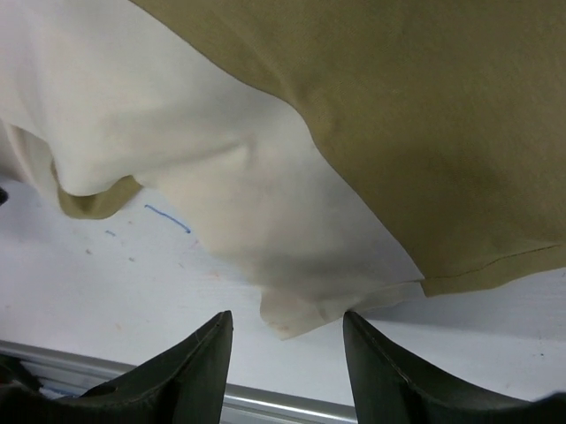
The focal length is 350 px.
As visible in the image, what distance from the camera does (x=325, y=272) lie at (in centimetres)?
15.5

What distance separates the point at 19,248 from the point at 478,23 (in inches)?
13.41

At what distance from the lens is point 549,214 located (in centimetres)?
10.1

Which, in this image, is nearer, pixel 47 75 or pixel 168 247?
pixel 47 75

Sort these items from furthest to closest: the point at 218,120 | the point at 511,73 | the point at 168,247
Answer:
1. the point at 168,247
2. the point at 218,120
3. the point at 511,73

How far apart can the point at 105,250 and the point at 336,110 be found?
7.49 inches

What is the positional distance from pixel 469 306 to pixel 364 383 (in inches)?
2.39

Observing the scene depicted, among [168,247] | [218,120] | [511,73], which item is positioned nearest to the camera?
[511,73]

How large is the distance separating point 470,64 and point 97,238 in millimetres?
221

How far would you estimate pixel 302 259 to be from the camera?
0.15 meters

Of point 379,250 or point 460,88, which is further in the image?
point 379,250

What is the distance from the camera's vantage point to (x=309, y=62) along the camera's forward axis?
0.306 ft

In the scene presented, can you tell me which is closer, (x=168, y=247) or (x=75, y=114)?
(x=75, y=114)

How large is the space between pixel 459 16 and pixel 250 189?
0.281ft

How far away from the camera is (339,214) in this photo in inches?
5.19

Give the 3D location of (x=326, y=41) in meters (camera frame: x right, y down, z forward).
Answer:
(0.009, -0.045, 0.089)

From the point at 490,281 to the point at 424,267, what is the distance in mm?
24

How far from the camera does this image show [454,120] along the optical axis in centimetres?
9.4

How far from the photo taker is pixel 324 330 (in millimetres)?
194

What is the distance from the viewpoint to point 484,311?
141mm

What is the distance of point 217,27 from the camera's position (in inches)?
3.56

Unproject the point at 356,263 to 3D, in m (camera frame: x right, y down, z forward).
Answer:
(0.028, 0.019, 0.147)

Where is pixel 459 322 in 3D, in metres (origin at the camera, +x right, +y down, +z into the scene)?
(0.074, 0.046, 0.151)
